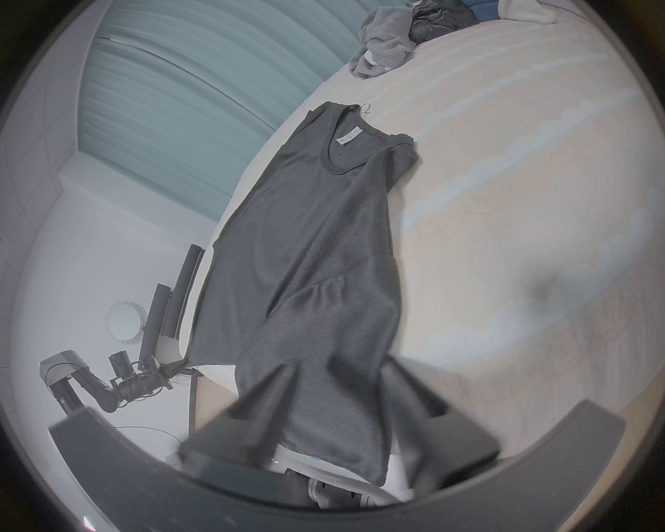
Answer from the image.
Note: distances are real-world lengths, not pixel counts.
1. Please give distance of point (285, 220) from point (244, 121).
1692 millimeters
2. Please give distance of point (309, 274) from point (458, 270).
111 millimeters
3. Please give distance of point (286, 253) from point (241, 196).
619 millimeters
